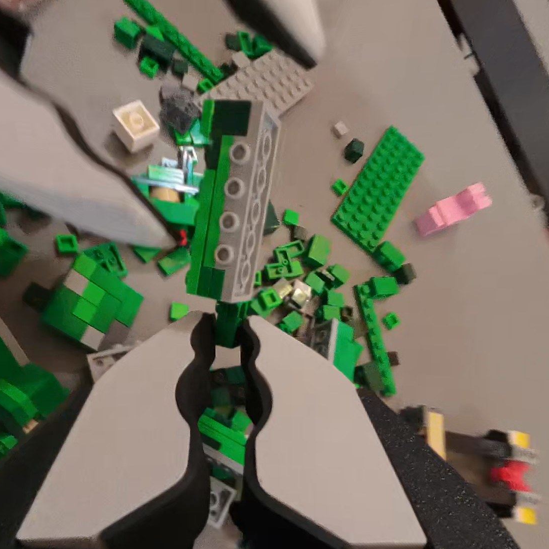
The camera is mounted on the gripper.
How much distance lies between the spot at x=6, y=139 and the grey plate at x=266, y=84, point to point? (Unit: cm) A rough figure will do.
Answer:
Around 19 centimetres
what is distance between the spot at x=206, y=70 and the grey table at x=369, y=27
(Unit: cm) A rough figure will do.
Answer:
Around 15 centimetres
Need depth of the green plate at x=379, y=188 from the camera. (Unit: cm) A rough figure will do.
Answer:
Around 28 centimetres
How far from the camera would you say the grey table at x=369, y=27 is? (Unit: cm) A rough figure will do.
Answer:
Around 34 centimetres
